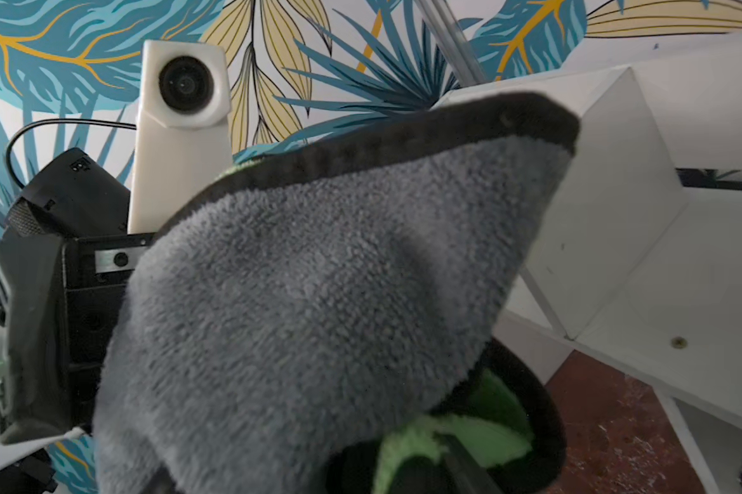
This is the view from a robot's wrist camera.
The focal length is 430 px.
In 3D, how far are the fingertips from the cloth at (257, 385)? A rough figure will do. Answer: About 4 cm from the cloth at (257, 385).
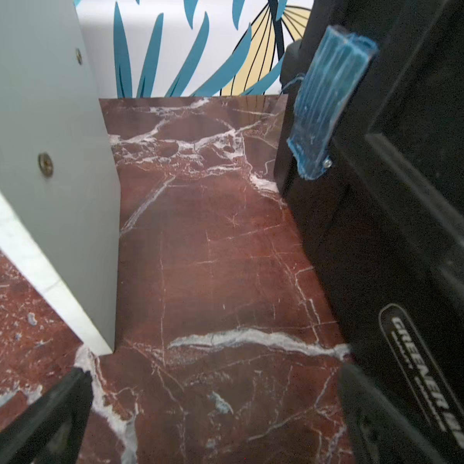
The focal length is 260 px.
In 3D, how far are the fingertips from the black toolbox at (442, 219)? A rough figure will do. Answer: About 10 cm from the black toolbox at (442, 219).
